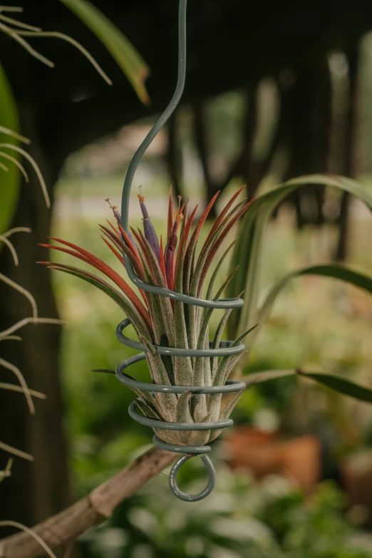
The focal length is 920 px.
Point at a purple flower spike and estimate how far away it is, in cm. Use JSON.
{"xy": [149, 229], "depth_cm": 36.3}
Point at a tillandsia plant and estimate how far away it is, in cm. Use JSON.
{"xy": [168, 312], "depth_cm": 36.8}
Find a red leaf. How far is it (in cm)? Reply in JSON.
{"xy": [105, 271], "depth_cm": 36.4}
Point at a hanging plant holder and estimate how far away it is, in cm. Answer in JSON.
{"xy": [179, 390], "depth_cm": 36.3}
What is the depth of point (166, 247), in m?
0.371
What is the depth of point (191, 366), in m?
0.371
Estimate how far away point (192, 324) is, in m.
0.372
